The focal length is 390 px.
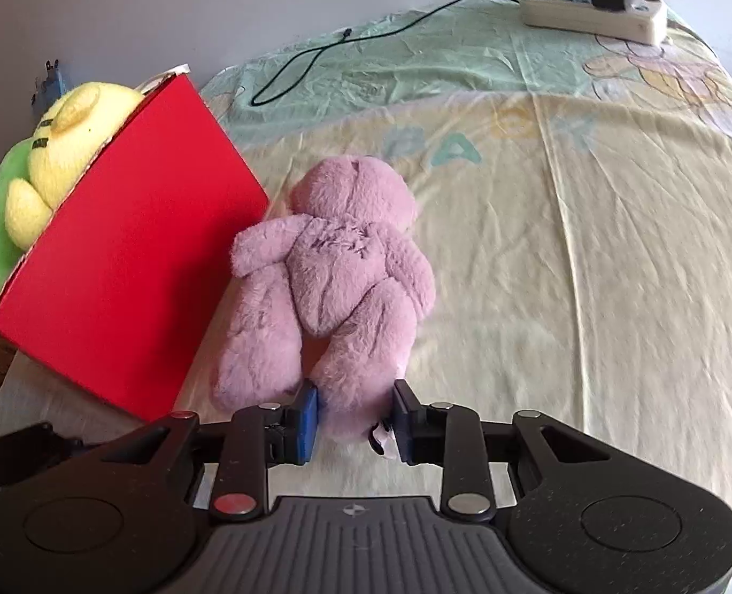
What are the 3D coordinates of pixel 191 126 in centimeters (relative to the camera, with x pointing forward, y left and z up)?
(22.1, 11.1, 10.9)

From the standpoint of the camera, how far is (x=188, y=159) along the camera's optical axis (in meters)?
0.222

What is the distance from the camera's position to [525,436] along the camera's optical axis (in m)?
0.079

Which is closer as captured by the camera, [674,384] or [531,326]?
[674,384]

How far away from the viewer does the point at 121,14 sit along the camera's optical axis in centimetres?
53.0

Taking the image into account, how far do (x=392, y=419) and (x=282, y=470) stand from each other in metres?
0.082

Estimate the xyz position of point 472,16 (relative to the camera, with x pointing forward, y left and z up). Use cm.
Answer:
(39.4, -13.5, 34.8)

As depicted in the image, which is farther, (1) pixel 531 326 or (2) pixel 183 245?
(2) pixel 183 245

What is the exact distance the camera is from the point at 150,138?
0.193 metres

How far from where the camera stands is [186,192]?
0.225 metres

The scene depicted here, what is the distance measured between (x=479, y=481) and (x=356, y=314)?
87 millimetres

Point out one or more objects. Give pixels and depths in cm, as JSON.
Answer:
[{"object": "bed sheet", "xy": [596, 276], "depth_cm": 17.2}, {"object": "red box", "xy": [136, 287], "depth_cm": 19.6}]

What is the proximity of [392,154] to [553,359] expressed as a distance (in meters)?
0.190

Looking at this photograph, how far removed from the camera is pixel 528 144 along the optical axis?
238 millimetres

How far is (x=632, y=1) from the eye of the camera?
0.811 feet

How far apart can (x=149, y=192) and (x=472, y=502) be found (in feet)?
0.723

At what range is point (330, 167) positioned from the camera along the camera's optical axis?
17.4cm
